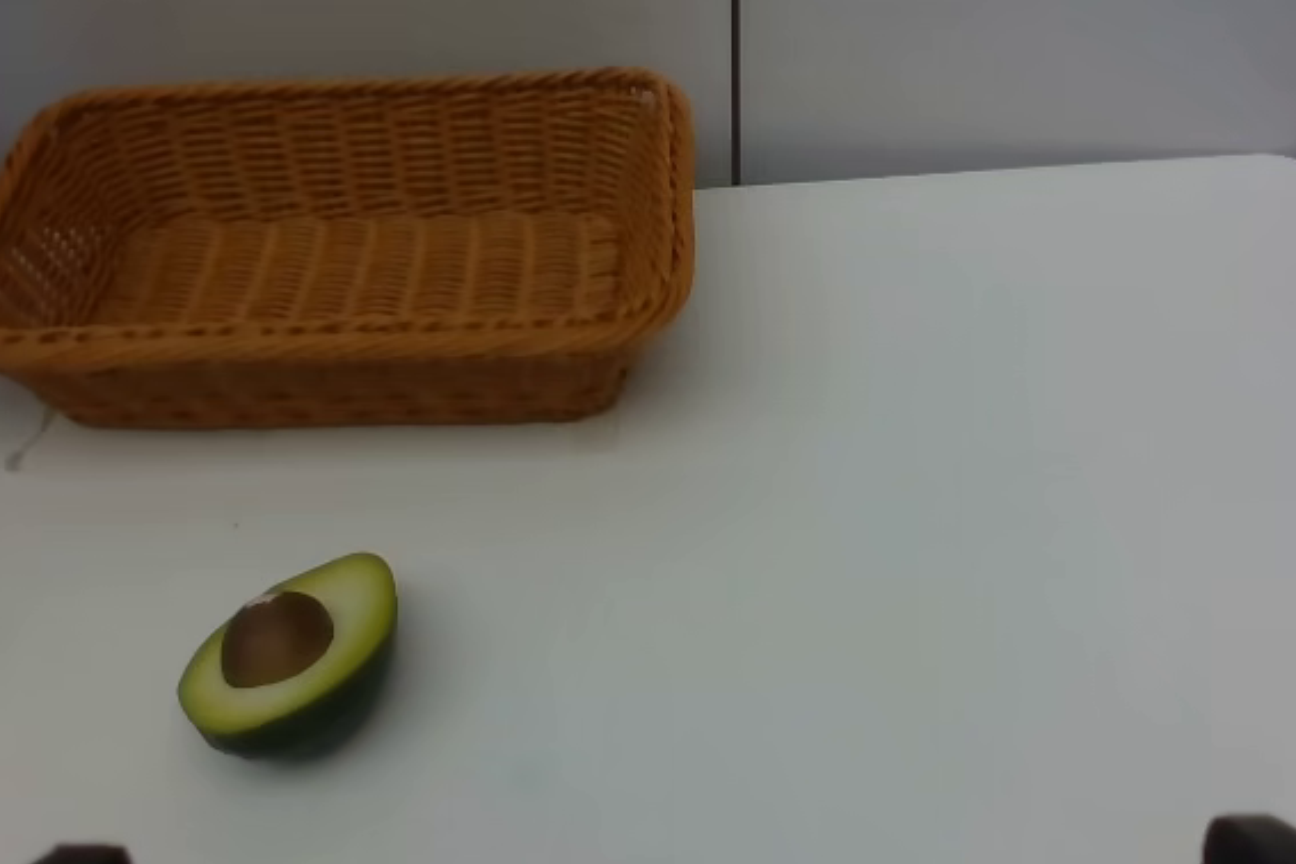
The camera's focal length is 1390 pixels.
[INFO] the halved avocado at pixel 284,680 width (real): 7.2 cm
[INFO] 3D distance between the basket at pixel 451,250 and the halved avocado at pixel 284,680: 27.6 cm
[INFO] further back: the halved avocado at pixel 284,680 or the basket at pixel 451,250: The basket
